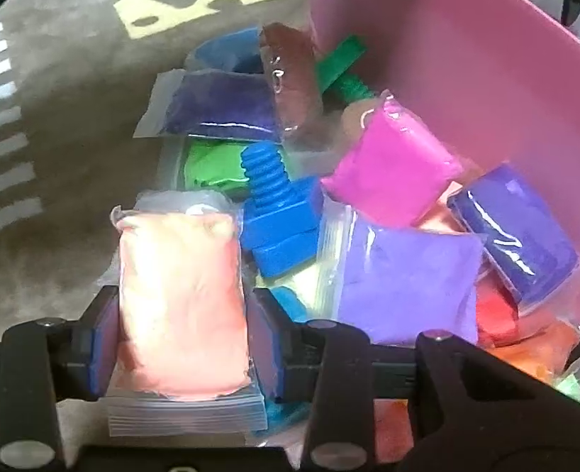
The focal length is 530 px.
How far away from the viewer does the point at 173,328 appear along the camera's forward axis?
12.2cm

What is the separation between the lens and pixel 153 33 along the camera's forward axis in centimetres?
30.0

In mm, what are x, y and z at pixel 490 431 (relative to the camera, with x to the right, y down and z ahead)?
(28, 26, 64)

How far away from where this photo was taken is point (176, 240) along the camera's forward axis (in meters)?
0.132

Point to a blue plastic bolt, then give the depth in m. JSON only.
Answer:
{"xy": [272, 209], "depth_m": 0.202}

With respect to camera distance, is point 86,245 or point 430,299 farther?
point 86,245

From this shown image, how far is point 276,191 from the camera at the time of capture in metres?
0.202

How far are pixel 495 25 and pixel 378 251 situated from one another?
10.2 cm

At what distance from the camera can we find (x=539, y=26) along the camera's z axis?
171mm

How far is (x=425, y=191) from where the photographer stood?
0.662 ft

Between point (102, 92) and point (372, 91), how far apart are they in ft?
0.487

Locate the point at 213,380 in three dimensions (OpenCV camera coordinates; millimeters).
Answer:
(-17, 34, 119)

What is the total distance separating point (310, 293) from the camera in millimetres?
208

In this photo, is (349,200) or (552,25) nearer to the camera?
(552,25)

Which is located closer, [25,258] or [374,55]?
[25,258]

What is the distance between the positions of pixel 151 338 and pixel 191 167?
0.126 m

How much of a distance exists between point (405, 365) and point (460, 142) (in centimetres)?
17.1

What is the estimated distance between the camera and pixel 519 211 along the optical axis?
0.662ft

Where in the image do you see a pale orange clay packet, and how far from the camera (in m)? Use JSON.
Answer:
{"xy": [181, 280], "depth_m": 0.128}
